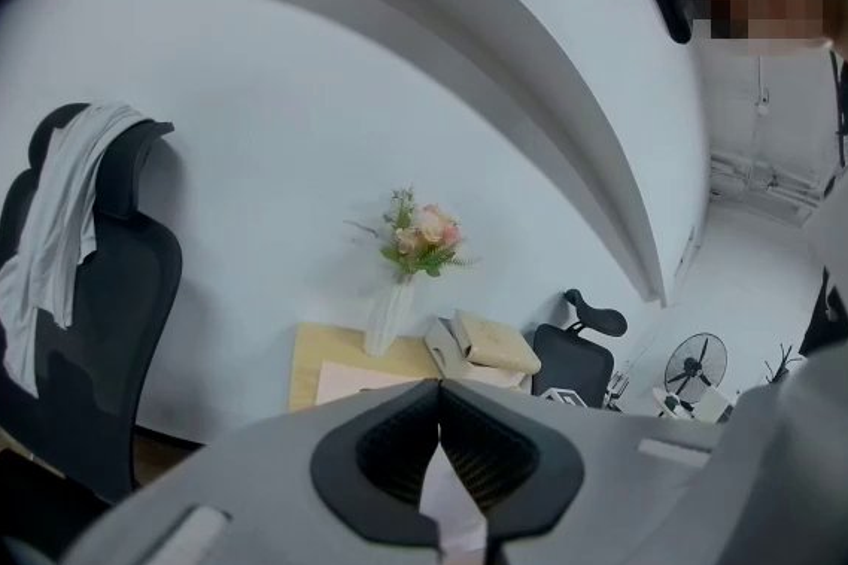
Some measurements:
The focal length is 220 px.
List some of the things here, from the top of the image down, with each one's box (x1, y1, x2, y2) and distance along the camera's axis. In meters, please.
- pink flower bouquet: [379, 188, 477, 277]; 0.378 m
- white flower vase: [364, 274, 414, 358]; 0.453 m
- black office chair: [532, 289, 627, 408]; 0.866 m

